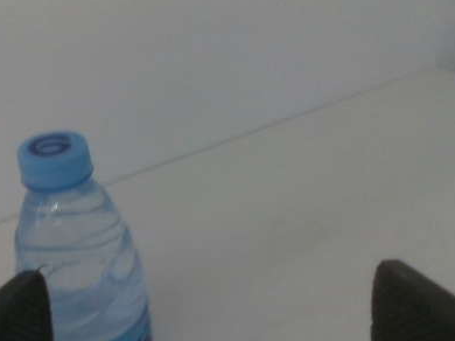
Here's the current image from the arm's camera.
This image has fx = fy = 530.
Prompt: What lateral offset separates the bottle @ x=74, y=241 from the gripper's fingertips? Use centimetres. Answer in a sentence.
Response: The off-center distance of the bottle @ x=74, y=241 from the gripper centerline is 6.0 centimetres left.

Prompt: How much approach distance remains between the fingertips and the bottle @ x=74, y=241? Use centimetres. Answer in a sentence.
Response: Looking down the gripper's axis, the fingertips are behind the bottle @ x=74, y=241 by 11.7 centimetres.

